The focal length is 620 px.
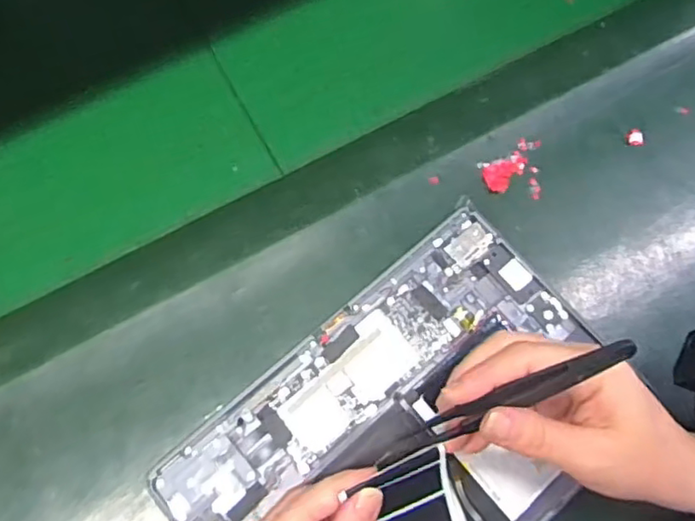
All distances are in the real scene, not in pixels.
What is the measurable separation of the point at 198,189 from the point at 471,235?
189 millimetres

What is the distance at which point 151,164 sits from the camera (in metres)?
0.439

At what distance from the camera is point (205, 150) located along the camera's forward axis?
444 mm

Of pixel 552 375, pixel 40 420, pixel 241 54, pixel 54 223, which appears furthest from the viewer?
pixel 241 54

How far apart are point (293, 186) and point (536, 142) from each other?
0.568 feet

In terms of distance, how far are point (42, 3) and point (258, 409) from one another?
44.3 cm

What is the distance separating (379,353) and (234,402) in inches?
3.53

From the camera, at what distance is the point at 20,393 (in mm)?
380

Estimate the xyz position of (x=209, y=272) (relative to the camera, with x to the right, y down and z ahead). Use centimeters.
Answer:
(-8.9, 0.8, 40.5)

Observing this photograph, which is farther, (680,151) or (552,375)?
(680,151)

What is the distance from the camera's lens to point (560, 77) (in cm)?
45.0

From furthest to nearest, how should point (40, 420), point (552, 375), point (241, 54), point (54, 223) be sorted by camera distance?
point (241, 54) → point (54, 223) → point (40, 420) → point (552, 375)

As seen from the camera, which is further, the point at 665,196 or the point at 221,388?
the point at 665,196

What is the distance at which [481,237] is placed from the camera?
396 mm

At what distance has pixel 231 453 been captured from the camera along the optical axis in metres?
0.356

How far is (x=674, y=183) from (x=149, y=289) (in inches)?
14.48

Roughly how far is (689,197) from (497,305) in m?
0.170

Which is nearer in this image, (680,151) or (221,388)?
(221,388)

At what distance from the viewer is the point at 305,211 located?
0.421 metres

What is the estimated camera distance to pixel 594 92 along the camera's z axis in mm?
448

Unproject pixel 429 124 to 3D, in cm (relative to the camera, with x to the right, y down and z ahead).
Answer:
(5.8, -9.5, 43.9)

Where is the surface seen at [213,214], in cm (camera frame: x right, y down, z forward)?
(-9.2, -3.2, 42.7)

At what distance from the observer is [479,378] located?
28.5cm
